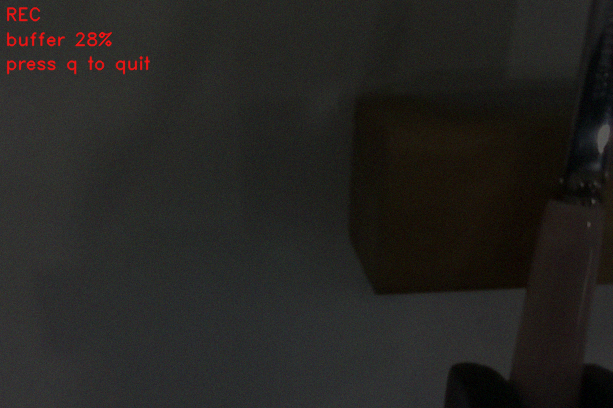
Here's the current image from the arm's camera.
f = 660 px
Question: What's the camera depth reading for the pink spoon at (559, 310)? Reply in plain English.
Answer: 11 cm from the camera.

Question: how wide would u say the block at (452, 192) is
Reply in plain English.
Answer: My estimate is 4 cm.

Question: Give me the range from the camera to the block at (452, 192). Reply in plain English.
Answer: Approximately 11 cm.

